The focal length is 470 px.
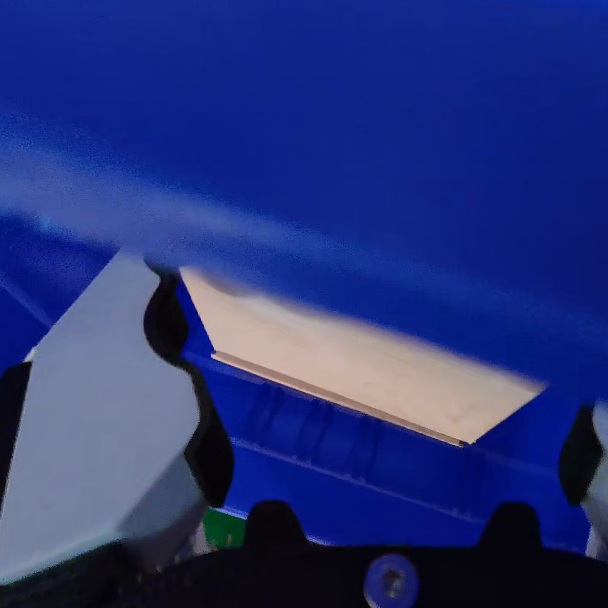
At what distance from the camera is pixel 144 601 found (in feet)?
0.184

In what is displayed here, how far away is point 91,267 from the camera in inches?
5.03

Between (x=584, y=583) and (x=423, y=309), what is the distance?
0.034 metres

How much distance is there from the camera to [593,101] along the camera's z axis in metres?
0.044

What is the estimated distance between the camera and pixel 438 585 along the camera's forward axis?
5.1cm

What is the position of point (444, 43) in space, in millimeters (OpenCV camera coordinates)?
(16, -29, 48)

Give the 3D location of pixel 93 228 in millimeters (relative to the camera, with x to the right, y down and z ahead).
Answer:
(-22, -9, 57)

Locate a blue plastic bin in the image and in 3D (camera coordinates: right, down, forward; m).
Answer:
(386, 7), at (0.010, -0.033, 0.049)

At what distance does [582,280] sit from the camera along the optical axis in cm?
4.2

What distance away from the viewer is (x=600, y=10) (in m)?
0.046

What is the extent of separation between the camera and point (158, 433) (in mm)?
78

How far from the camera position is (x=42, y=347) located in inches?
3.87

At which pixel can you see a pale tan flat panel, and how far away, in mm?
[386, 377], 150 mm
